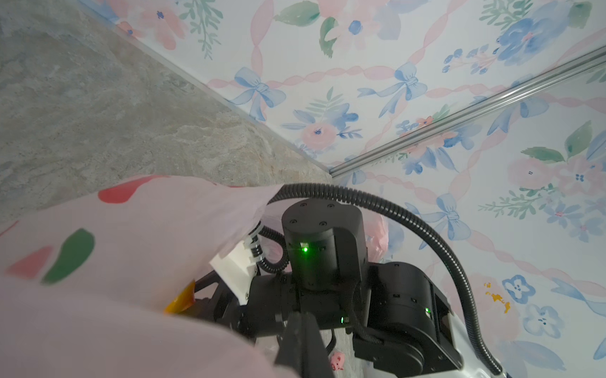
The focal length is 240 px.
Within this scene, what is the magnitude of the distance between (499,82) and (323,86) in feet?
1.739

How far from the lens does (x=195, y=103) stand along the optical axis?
516 mm

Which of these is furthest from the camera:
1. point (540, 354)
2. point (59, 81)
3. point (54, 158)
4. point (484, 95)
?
point (484, 95)

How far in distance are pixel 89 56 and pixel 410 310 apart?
543 millimetres

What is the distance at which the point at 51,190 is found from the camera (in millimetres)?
291

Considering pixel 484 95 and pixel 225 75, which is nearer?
pixel 225 75

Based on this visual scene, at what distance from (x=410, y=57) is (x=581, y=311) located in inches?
26.88

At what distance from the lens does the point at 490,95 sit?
733mm

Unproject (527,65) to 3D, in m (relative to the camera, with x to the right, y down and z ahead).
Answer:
(0.617, -0.318, 0.648)

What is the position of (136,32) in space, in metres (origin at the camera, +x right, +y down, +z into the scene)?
(-0.317, -0.279, 0.455)

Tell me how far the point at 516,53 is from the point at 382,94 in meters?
0.340

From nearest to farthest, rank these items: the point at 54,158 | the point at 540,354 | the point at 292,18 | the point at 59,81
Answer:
the point at 54,158, the point at 59,81, the point at 292,18, the point at 540,354

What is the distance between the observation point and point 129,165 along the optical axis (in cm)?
37.2

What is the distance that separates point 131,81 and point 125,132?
0.097 metres

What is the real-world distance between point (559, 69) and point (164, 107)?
1.014m

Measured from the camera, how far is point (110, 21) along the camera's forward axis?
431 millimetres

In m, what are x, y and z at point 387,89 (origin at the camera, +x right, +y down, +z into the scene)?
(0.239, -0.263, 0.674)

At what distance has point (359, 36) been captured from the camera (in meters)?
0.528

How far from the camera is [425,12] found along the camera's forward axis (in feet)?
1.637

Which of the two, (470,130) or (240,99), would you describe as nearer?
(240,99)

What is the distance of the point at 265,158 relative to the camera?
2.164 ft

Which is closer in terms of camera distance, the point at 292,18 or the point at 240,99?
the point at 292,18

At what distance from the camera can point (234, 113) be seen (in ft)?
1.998
